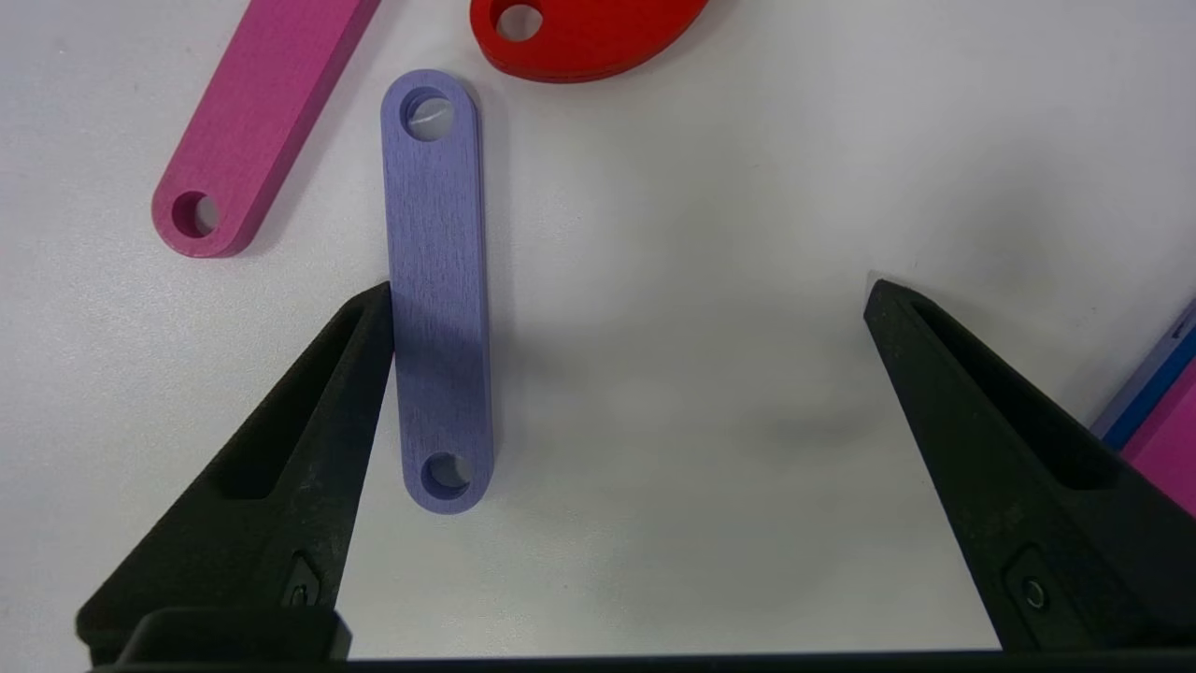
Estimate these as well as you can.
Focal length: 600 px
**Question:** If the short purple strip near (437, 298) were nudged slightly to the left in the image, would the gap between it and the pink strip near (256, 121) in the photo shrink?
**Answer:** Yes.

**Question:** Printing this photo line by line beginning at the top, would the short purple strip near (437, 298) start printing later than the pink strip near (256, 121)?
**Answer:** Yes.

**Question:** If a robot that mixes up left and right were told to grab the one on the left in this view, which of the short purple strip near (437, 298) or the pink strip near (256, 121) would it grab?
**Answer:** The short purple strip.

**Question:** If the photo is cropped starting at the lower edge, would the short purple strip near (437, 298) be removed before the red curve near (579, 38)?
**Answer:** Yes.

